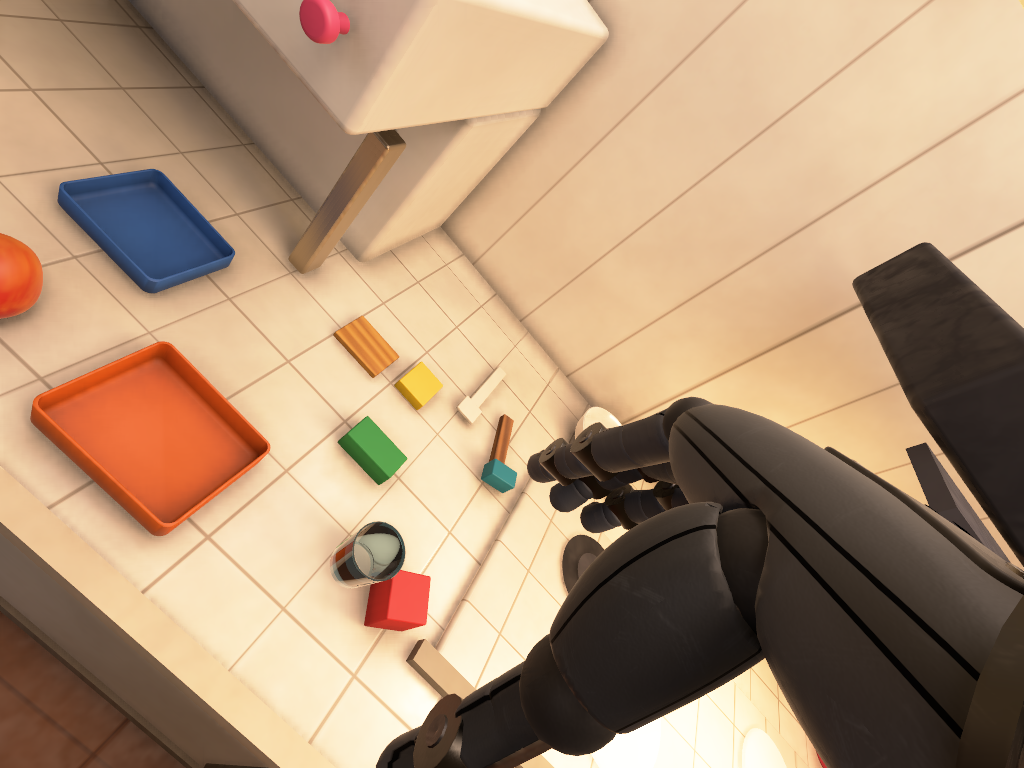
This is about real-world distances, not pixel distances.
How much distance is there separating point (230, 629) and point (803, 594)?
0.519 m

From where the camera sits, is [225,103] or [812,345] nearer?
[225,103]

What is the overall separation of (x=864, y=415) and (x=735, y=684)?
0.540m

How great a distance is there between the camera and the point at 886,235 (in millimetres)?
695

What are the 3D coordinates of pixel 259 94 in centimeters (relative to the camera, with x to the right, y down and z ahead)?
(-35.5, -40.7, 68.7)

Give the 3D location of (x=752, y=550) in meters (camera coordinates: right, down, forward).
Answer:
(0.034, 0.024, 0.070)

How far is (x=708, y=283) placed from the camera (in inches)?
32.29

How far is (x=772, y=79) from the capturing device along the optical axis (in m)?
0.659

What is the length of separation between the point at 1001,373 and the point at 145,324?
768mm

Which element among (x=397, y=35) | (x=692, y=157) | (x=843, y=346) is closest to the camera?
(x=397, y=35)

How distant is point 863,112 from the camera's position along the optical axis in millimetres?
640

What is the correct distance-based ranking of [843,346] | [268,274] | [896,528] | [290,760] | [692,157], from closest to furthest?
1. [896,528]
2. [290,760]
3. [268,274]
4. [692,157]
5. [843,346]

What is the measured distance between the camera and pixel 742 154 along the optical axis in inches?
28.08

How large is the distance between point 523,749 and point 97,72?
864 millimetres

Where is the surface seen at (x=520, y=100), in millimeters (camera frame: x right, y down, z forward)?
(11, -378, 653)

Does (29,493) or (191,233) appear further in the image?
(191,233)

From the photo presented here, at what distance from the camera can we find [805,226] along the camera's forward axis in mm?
727

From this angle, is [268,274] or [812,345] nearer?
[268,274]

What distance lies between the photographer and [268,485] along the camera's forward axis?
0.522m

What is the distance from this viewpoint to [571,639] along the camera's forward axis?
0.080 meters

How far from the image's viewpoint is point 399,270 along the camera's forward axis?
0.821 meters

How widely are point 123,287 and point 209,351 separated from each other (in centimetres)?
10.2

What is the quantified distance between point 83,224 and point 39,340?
13.9cm
